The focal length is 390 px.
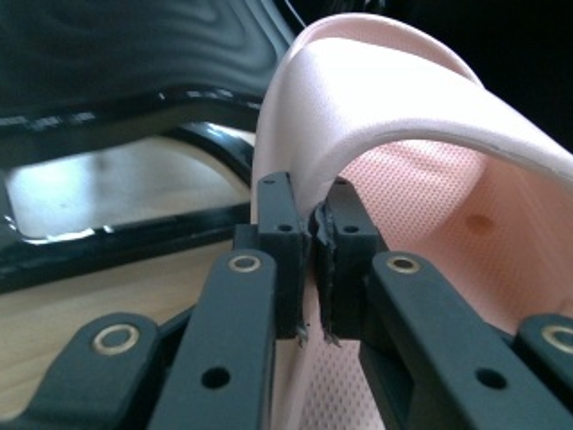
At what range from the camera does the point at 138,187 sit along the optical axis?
0.324 meters

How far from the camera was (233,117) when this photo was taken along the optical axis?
23.7 centimetres

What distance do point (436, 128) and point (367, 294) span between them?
0.044 metres

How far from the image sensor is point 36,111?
16.9cm

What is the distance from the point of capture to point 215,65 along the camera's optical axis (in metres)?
0.261

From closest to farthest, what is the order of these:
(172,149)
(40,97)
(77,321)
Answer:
(40,97) → (77,321) → (172,149)

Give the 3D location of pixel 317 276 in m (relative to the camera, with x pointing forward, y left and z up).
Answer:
(0.091, -0.007, -0.014)

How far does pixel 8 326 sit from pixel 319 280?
0.189m

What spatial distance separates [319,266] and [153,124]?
0.151 metres

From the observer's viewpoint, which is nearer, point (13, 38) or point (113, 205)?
point (13, 38)

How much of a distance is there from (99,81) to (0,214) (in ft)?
0.380

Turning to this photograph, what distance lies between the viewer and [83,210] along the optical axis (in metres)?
0.282

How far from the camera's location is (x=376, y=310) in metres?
0.074

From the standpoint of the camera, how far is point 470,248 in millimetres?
168

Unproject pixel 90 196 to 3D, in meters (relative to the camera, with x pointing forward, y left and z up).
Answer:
(0.298, 0.153, 0.015)

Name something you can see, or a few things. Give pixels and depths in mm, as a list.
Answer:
- pink strap [434,126]: 93 mm

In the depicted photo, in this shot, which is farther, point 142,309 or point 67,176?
point 67,176

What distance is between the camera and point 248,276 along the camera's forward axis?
0.234ft
